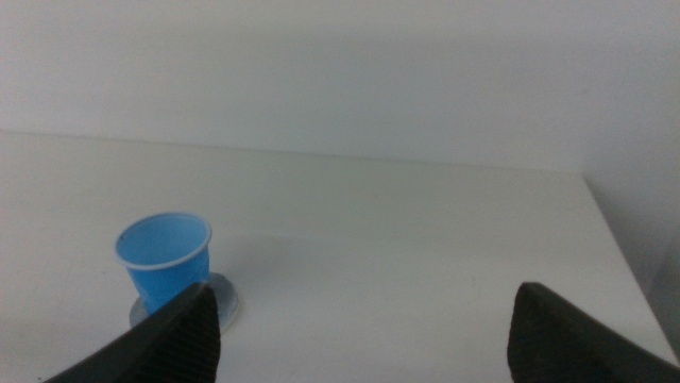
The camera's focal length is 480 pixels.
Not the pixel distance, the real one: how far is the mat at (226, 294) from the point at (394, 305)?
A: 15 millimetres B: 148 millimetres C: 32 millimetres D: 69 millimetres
B

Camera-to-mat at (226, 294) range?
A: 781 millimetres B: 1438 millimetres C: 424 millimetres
C

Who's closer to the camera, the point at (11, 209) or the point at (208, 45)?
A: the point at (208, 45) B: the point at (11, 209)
B

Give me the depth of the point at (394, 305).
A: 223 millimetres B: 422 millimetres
B

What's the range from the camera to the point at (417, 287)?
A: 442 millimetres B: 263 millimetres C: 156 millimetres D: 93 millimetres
A

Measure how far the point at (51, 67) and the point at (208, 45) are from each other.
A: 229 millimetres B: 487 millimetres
A

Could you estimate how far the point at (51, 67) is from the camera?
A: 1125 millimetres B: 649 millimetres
B

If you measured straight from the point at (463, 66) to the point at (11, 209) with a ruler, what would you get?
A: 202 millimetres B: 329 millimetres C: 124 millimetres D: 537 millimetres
D

